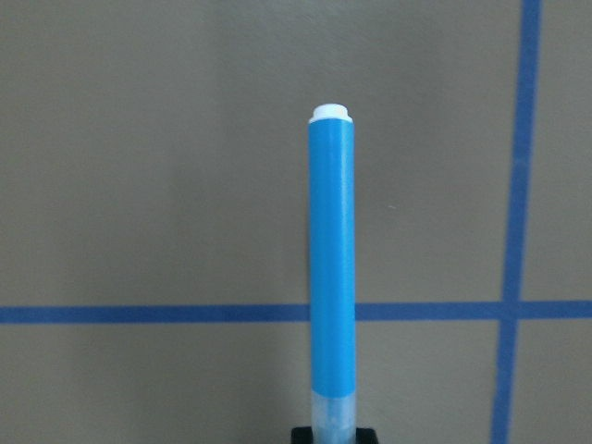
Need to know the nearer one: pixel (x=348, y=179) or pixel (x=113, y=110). pixel (x=348, y=179)
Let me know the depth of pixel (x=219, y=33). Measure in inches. 8.4 in
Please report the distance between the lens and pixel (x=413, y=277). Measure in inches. 9.2 in
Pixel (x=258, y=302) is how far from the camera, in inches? 9.2 in
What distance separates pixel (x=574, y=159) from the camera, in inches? 8.9 in
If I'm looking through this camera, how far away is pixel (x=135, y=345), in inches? 9.3 in
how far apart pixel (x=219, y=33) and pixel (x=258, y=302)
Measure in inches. 5.6 in
